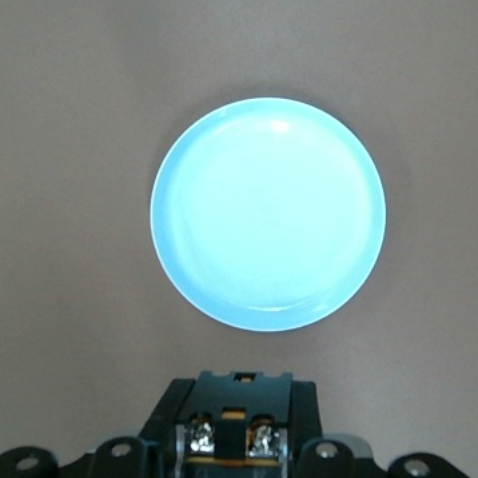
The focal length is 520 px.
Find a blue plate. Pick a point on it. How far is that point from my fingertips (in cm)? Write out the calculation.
Where the fingertips would meet: at (240, 428), depth ≈ 16.4 cm
Blue plate: at (266, 207), depth ≈ 42.3 cm
Ahead = object depth − fingertip depth = 42.3 − 16.4 = 25.9 cm
Right of the fingertips ≈ 0.5 cm
Down from the fingertips ≈ -8.3 cm
Total distance = √(ahead² + right² + down²) = √(25.9² + 0.5² + (-8.3)²) = 27.2 cm
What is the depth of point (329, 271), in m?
0.430
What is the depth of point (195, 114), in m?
0.414
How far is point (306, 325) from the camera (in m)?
0.428
